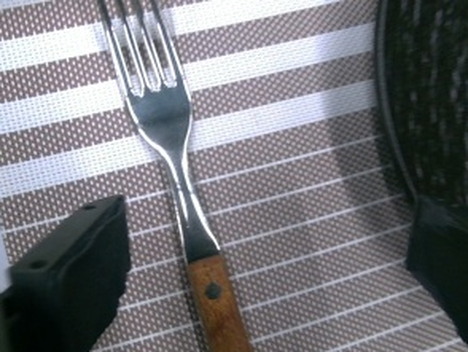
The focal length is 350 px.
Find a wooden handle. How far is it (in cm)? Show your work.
Location: (231, 349)
Edges: (204, 328), (239, 317)
Span in pixels = sqrt((239 - 204)**2 + (328 - 317)**2) = 37 px
True span ~ 1.3 cm
Depth = focal length * true span / span in pixels = 350 * 1.3 / 37 = 12.3 cm
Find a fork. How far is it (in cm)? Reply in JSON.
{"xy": [156, 99], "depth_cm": 13.0}
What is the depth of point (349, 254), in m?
0.14
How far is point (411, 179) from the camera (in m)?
0.12
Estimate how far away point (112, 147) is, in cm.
12.9
